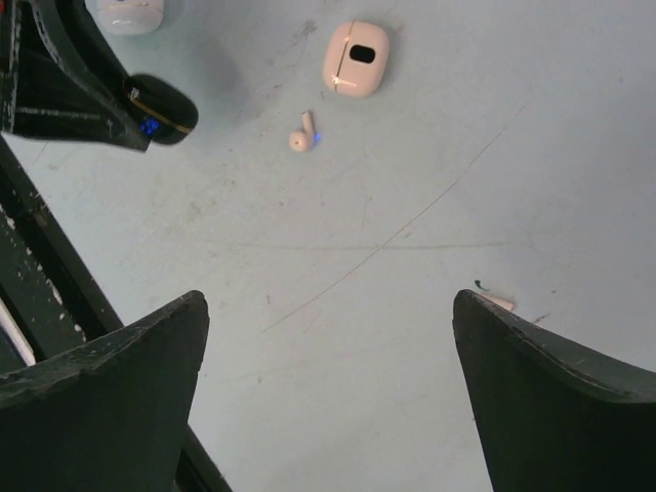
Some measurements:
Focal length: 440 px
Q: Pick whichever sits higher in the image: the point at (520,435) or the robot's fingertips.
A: the robot's fingertips
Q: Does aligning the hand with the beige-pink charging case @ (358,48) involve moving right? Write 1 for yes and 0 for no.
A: 1
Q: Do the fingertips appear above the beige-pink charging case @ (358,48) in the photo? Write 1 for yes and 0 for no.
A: 0
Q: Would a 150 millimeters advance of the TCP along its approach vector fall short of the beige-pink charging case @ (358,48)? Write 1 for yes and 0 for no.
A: 1
